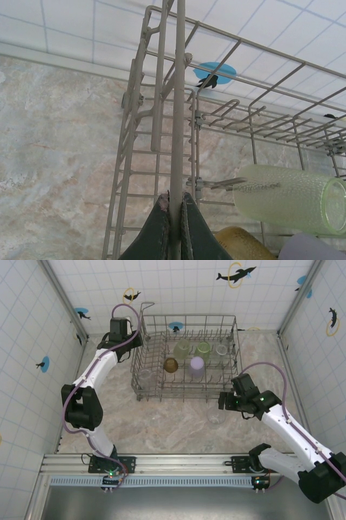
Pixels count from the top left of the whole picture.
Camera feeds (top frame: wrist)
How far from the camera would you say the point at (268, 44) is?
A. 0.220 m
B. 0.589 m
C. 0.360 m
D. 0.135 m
C
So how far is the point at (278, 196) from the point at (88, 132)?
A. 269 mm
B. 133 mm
A
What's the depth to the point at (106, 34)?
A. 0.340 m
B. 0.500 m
A
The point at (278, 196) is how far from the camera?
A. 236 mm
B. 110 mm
A
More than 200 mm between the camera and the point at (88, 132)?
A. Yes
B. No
A
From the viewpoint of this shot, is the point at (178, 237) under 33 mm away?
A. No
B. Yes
A
